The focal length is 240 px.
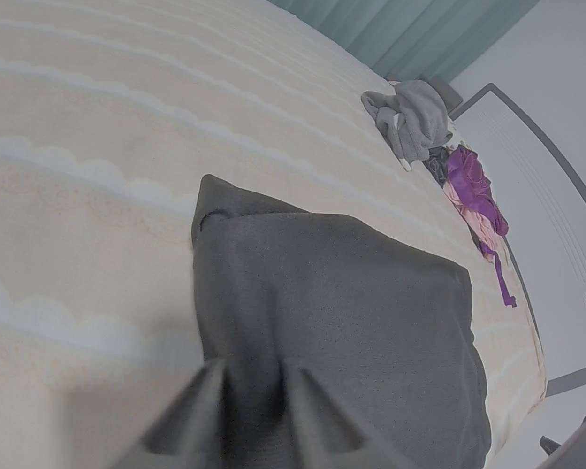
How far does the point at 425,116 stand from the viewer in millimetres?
397

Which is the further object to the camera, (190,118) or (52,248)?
(190,118)

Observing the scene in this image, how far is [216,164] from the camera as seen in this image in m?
0.15

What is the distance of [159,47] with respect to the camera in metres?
0.18

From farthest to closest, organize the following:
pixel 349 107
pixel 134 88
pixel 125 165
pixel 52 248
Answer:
pixel 349 107 > pixel 134 88 > pixel 125 165 > pixel 52 248

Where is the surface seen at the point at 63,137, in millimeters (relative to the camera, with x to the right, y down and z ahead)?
(-126, -57, 94)

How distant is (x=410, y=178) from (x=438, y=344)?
11.22 inches

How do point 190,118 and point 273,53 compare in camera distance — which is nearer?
point 190,118

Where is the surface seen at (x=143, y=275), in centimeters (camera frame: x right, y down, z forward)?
(-6.6, 1.8, 9.5)

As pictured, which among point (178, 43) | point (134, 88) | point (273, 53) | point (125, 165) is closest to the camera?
point (125, 165)

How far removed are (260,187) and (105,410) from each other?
5.99 inches

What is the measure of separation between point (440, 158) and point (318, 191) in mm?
509

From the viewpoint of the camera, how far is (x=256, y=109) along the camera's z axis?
0.714 feet

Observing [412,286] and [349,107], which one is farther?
[349,107]

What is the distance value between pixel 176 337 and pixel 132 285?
0.098 feet

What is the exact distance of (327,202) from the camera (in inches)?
8.18

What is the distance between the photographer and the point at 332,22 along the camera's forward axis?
111.4 cm

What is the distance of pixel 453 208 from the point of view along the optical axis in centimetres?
53.3

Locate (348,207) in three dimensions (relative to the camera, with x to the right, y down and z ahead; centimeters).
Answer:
(5.2, -2.5, 22.4)

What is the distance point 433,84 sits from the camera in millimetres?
1387

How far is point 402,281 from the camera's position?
0.689 ft

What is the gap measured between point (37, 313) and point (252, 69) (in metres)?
0.31

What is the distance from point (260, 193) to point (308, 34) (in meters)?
0.85
